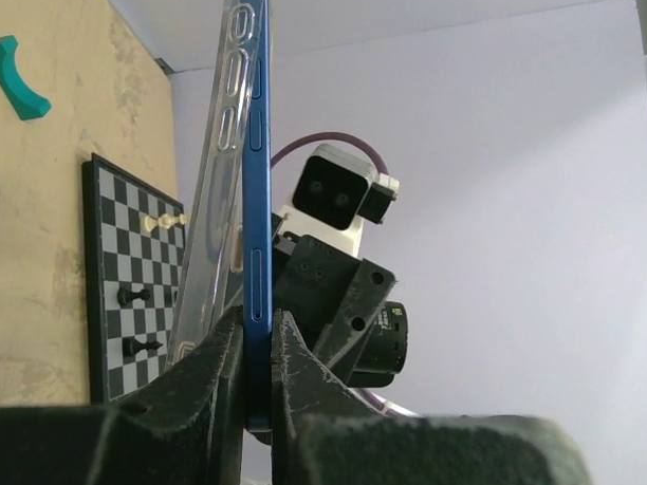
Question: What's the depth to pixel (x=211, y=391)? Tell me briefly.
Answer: Somewhere near 8.1 cm.

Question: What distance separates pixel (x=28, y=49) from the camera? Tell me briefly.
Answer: Somewhere near 46.5 cm.

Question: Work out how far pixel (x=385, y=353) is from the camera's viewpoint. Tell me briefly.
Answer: 33.8 cm from the camera.

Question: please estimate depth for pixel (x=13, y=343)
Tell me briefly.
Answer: 39.4 cm from the camera.

